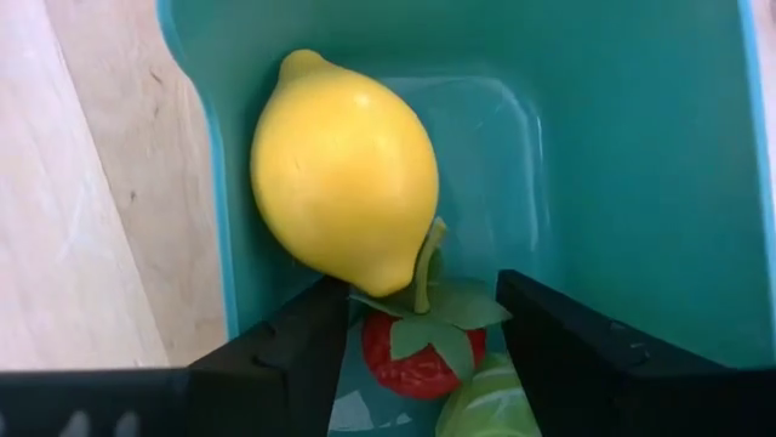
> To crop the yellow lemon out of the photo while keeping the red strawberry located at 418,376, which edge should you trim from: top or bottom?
Top.
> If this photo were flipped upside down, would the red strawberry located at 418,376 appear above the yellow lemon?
Yes.
